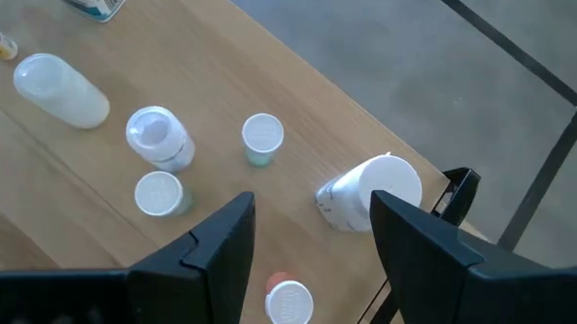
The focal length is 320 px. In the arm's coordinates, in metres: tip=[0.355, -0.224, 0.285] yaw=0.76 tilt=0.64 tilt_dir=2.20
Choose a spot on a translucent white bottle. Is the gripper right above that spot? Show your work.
Translucent white bottle: at (50, 82)
Where the gripper would land: (284, 222)
Error right in the picture: about -0.151 m
Error up in the picture: about 0.078 m
Picture right, in the arm's axes = (cos(yaw), sin(yaw)) = (cos(0.76), sin(0.76)) = (0.725, 0.689)
Picture up, in the arm's axes = (-sin(yaw), cos(yaw)) = (-0.689, 0.725)
Move = error right * picture right + error up * picture up = -0.151 * (0.725, 0.689) + 0.078 * (-0.689, 0.725) = (-0.163, -0.047) m
Goal = tip + move = (0.355, -0.224) + (-0.163, -0.047) = (0.192, -0.271) m
Distance to move = sqrt((-0.163)^2 + (-0.047)^2) = 0.170 m
Lined up (within 0.02 m)? 0.170 >= 0.02, so no
